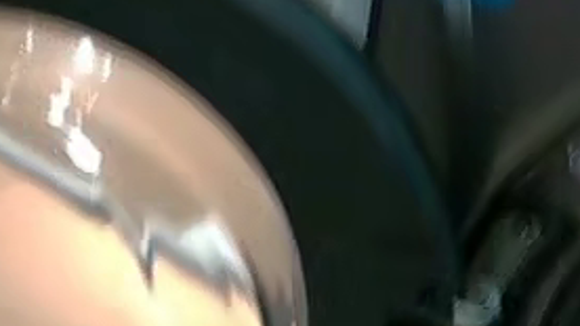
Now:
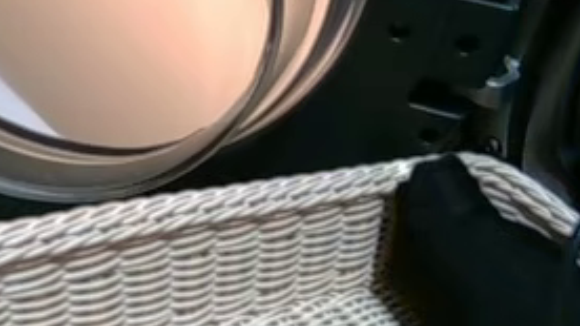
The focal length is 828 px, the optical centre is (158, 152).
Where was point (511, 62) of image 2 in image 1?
out of view
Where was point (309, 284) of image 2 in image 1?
out of view
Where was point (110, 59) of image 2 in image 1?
out of view
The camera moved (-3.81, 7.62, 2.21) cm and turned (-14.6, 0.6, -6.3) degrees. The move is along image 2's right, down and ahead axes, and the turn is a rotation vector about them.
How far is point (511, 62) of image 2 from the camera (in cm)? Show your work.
In image 1: out of view, so can't triangulate
Estimated depth: about 42.7 cm
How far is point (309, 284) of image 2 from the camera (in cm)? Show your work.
In image 1: out of view, so can't triangulate
Estimated depth: about 39.4 cm
